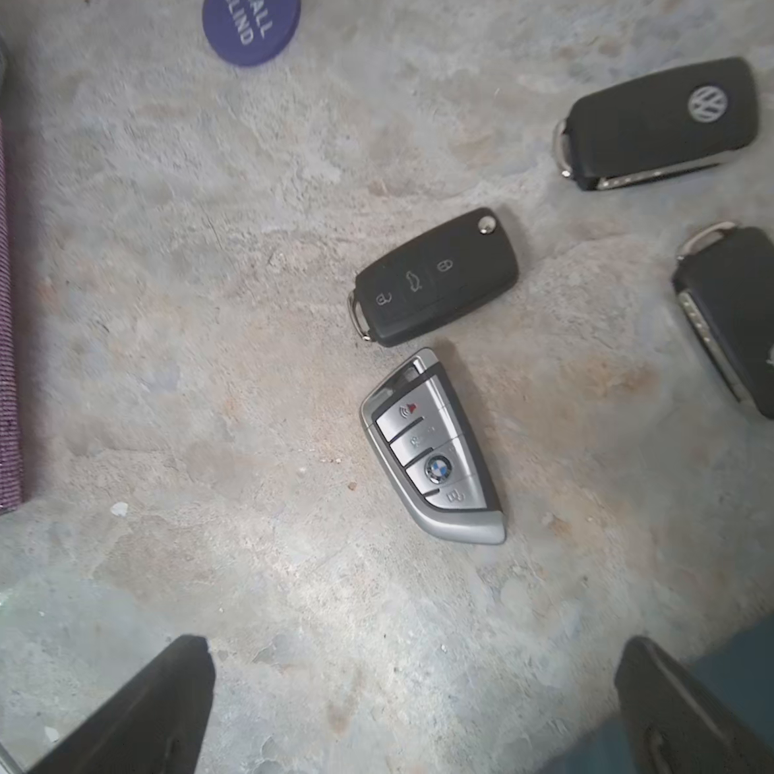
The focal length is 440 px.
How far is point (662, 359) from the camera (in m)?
0.18
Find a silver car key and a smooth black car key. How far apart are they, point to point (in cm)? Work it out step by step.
Silver car key: at (416, 426), depth ≈ 18.3 cm
Smooth black car key: at (451, 267), depth ≈ 18.0 cm
Difference across the image ≈ 6.2 cm
Depth difference = 18.3 − 18.0 = 0.3 cm
Distance = √(difference across the image² + depth difference²) = √(6.2² + 0.3²) = 6.2 cm
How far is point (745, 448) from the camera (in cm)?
17.4
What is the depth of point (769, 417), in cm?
16.1
